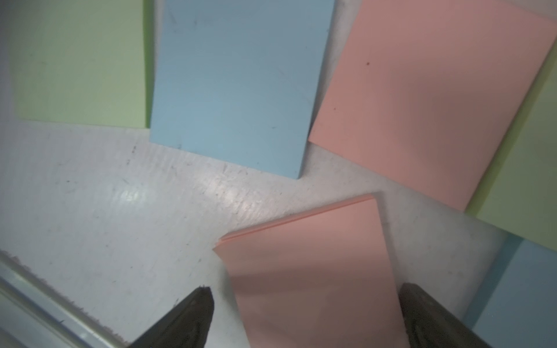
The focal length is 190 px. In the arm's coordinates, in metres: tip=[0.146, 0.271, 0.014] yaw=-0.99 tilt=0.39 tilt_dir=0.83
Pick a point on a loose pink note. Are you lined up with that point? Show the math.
Loose pink note: at (310, 271)
Going straight down, the gripper lands at: (298, 291)
Offset right in the picture ≈ 0.007 m
Offset up in the picture ≈ 0.010 m
Picture right, in the arm's axes = (cos(yaw), sin(yaw)) = (cos(-0.99), sin(-0.99)) = (0.549, -0.836)
Picture up, in the arm's axes = (-sin(yaw), cos(yaw)) = (0.836, 0.549)
Move = offset right · picture right + offset up · picture up = 0.007 · (0.549, -0.836) + 0.010 · (0.836, 0.549) = (0.012, 0.000) m
New position = tip + move = (0.146, 0.271) + (0.012, 0.000) = (0.158, 0.271) m
Distance to move = √(0.012² + 0.000²) = 0.012 m
Lined up (within 0.02 m)? 0.012 < 0.02, so yes
